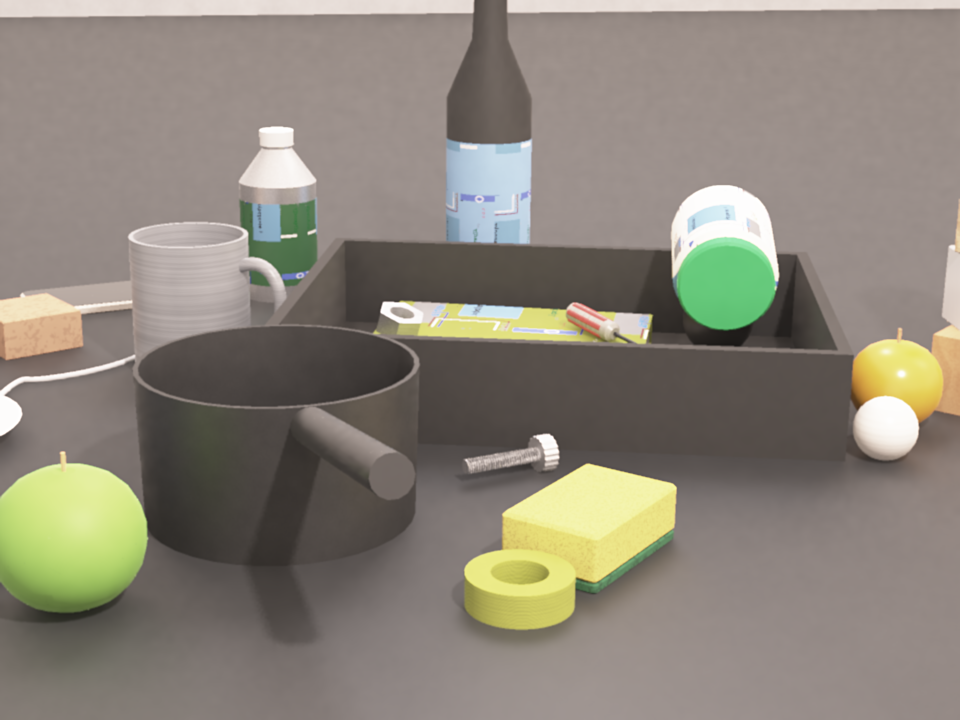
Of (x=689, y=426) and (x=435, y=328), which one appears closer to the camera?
(x=689, y=426)

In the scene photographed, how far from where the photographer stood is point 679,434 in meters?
1.08

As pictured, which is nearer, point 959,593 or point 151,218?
point 959,593

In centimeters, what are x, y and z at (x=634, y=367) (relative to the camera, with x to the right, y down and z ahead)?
(10.4, 0.5, 107.1)

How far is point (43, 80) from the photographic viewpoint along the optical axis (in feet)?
9.69

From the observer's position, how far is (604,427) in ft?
3.56

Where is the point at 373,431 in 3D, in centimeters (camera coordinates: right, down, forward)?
(-6.0, 4.1, 90.7)

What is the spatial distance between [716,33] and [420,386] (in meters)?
3.06

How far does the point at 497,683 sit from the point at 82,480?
240 mm

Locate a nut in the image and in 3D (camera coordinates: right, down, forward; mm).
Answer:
(399, 319), at (-62, -31, 1229)

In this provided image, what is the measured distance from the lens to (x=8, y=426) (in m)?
1.08

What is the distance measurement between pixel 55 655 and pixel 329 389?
0.30 meters

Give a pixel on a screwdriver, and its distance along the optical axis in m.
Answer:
(594, 323), 1.248 m

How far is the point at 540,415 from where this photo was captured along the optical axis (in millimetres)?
1087

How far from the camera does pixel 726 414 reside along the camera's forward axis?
1074mm

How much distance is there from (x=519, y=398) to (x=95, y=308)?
0.50m

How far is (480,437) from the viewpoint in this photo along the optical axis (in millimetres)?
1095

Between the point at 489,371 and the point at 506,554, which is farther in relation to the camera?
the point at 489,371

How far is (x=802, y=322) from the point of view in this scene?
1275 millimetres
